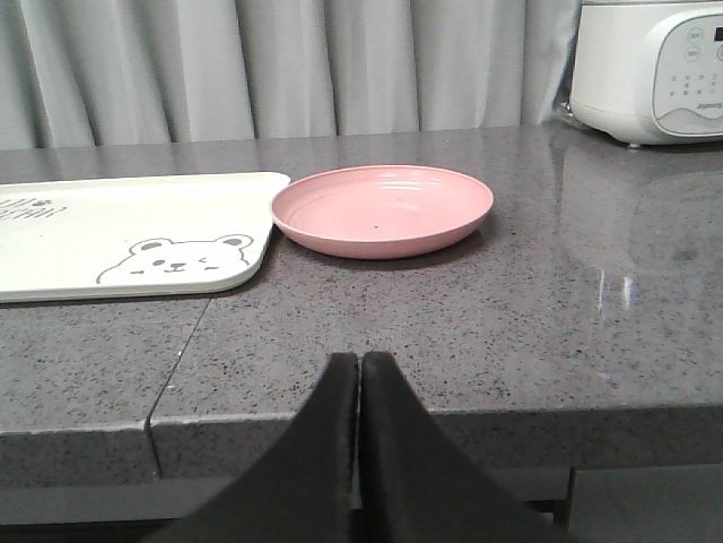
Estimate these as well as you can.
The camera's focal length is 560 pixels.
Could the fingertips reach the cream-white rectangular plastic tray seen at (172, 234) by traveling at most 27 cm in a straight line?
A: Yes
B: No
B

The pink plate seen at (365, 212) to the right of fingertips?
A: Yes
B: No
A

Determine whether a 30 cm forward translation of the gripper moves the fingertips beyond the point level with the pink plate seen at (365, 212).
A: No
B: Yes
A

